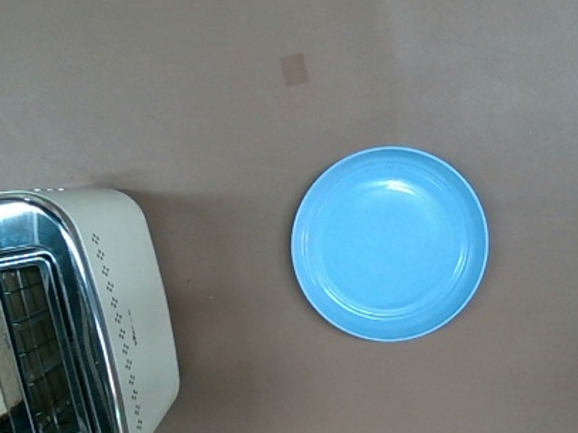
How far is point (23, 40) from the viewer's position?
58.4 cm

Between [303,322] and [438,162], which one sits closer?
[438,162]

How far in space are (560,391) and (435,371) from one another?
141mm

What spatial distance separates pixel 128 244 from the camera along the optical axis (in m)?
0.508

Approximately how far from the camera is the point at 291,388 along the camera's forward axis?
594 mm

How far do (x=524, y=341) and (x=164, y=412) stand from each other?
386 millimetres

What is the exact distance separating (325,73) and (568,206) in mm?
288

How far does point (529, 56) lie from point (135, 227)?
0.427 meters

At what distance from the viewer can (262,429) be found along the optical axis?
599 mm

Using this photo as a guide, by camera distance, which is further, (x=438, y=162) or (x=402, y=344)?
(x=402, y=344)

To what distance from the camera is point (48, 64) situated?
1.917 feet

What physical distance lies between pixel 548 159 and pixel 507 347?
0.668ft

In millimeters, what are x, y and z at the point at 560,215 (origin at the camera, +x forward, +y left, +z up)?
(567, -285, 2)

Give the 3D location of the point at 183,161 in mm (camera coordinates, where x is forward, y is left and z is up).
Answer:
(584, 109, 57)

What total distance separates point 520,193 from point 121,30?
0.442 metres

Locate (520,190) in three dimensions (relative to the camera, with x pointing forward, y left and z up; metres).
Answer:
(0.567, -0.242, 0.027)

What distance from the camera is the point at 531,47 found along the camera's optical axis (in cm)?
55.8

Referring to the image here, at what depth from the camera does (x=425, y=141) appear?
0.569 m

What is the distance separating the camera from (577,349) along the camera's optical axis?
1.885 feet

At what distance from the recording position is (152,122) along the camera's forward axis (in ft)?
1.912
